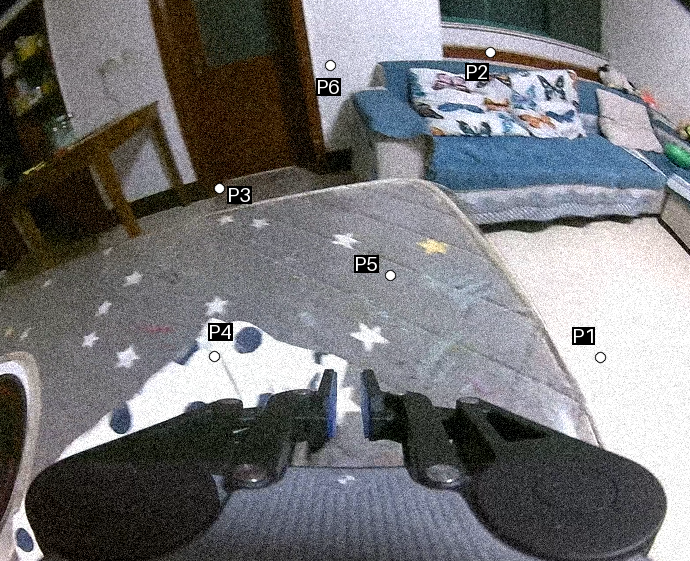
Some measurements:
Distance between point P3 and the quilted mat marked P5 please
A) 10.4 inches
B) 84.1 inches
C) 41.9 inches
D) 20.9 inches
B
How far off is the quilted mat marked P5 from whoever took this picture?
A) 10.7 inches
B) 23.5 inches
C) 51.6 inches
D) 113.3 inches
A
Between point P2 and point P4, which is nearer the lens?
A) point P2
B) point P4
B
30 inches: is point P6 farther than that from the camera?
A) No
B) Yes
B
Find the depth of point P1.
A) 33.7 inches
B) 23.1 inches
A
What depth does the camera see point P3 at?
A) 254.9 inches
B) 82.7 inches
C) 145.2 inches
B
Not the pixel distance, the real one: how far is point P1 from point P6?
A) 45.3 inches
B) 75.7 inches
B
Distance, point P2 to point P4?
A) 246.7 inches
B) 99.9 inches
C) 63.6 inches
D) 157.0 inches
B
